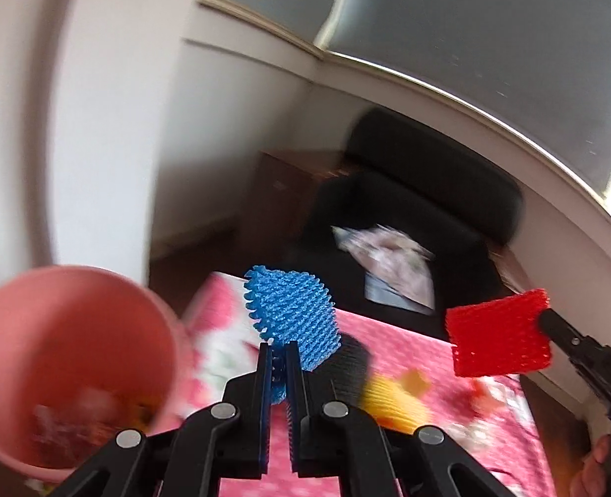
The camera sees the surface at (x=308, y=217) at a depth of 856 mm.
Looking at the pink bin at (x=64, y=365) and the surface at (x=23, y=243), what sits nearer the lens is the pink bin at (x=64, y=365).
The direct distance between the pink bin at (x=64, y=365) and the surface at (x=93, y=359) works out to 48 mm.
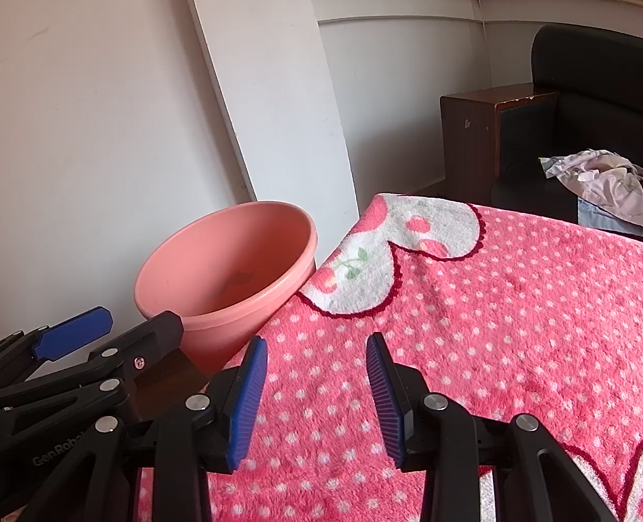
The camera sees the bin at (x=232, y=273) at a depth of 482 mm.
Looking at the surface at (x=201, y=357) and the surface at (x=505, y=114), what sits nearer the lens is the surface at (x=201, y=357).
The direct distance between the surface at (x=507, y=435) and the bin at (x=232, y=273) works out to 460 mm.
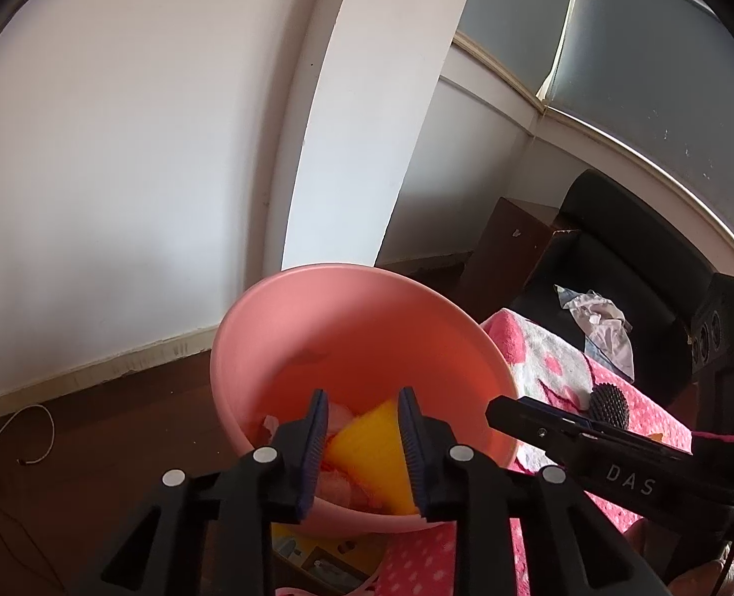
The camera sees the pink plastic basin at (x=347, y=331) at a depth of 323 mm.
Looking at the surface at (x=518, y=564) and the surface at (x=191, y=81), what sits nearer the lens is the surface at (x=518, y=564).
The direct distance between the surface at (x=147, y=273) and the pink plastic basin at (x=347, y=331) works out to 510 mm.
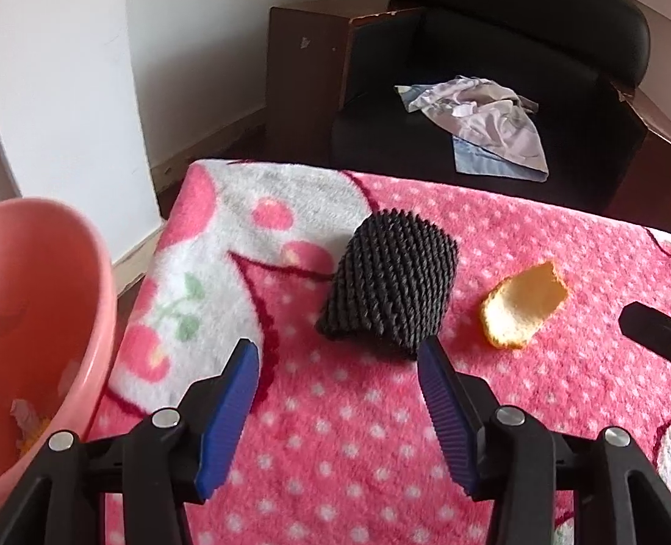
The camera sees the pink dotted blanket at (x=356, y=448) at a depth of 170 mm.
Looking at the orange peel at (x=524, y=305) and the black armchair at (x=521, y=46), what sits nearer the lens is the orange peel.
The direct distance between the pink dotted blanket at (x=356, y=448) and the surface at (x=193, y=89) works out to 1103 mm.
